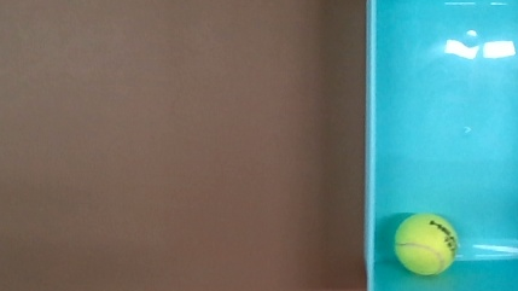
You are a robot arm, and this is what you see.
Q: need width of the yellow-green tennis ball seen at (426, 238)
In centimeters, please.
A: About 6.4 cm
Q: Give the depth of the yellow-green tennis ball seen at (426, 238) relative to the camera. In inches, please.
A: About 18.9 in
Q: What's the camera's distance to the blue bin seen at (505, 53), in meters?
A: About 0.497 m
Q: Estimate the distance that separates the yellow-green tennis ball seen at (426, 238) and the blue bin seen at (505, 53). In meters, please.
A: About 0.215 m
